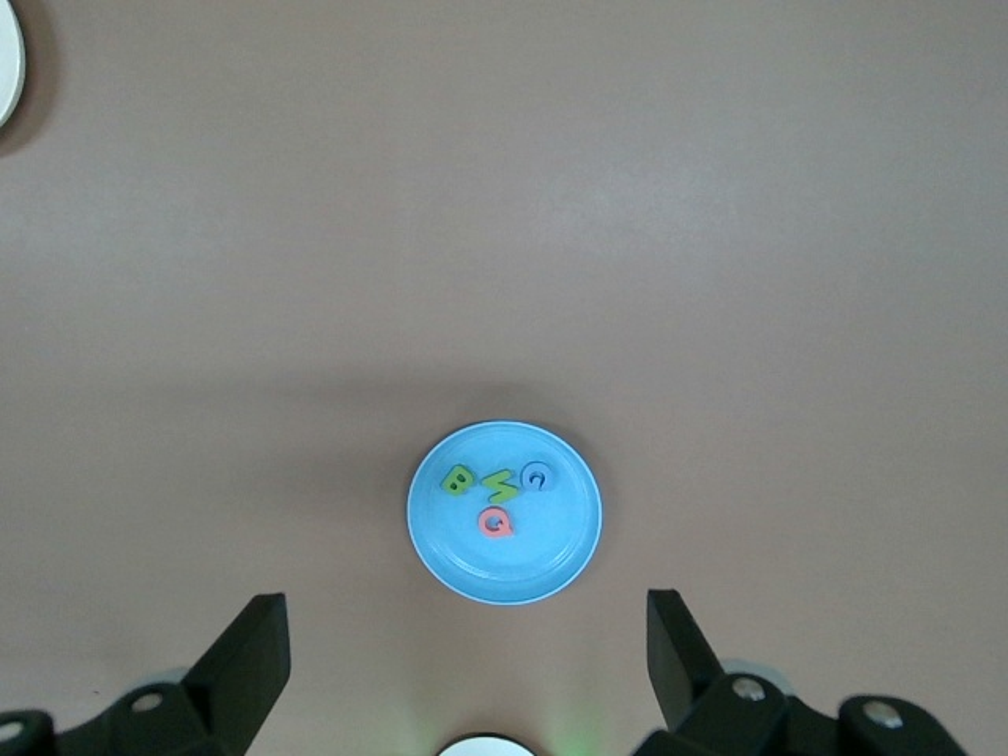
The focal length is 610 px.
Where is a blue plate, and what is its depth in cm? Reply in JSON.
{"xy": [506, 503], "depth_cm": 63.3}
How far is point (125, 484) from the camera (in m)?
0.659
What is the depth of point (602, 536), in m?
0.641
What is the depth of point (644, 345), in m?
0.607
